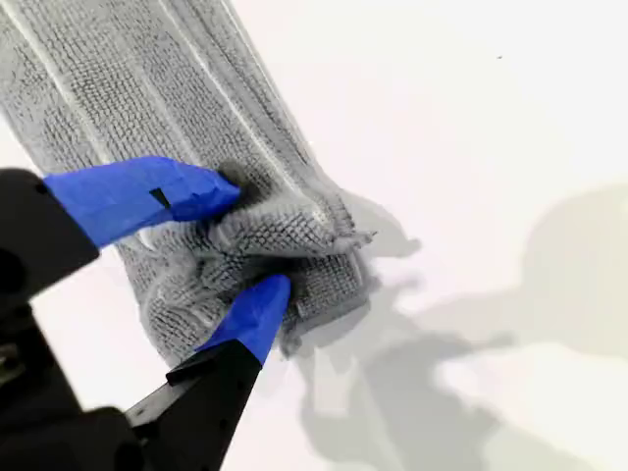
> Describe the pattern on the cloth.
lighter stripes along its length
> For this image, determine the depth of point (401,163).
14.0cm
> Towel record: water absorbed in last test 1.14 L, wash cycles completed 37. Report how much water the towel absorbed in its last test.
The towel absorbed 1.14 L of water in its last test.
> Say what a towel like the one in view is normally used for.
drying or wiping things
> depth of the counter at pixel (471,118)
13.0cm
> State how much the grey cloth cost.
I can't tell what the cloth cost from a photo.
